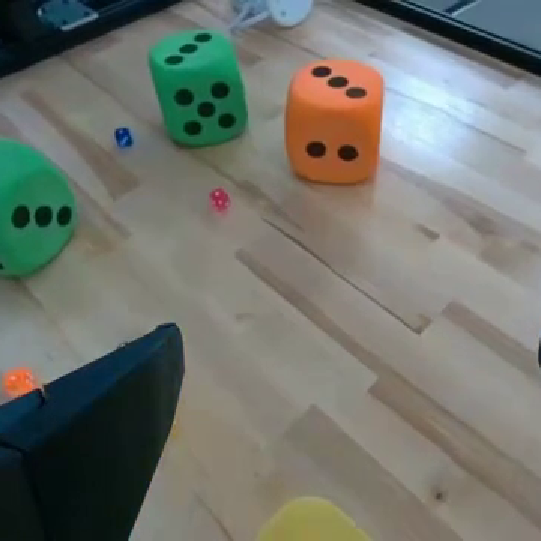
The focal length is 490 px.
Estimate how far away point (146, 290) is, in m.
0.381
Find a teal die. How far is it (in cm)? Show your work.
Pixel: (193, 62)
Edge pixels: (185, 31), (213, 143)
Size in the image = sqrt((213 - 185)^2 + (143 - 31)^2) = 115 px
Actual size: about 10.6 cm
Depth = focal length * actual size / size in the image = 490 * 10.6 / 115 = 45.2 cm
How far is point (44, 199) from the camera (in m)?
0.375
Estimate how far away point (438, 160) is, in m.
0.468
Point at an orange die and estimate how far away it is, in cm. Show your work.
Pixel: (337, 89)
Edge pixels: (327, 183), (339, 60)
Size in the image = sqrt((339 - 327)^2 + (183 - 60)^2) = 124 px
Actual size: about 10.6 cm
Depth = focal length * actual size / size in the image = 490 * 10.6 / 124 = 41.9 cm
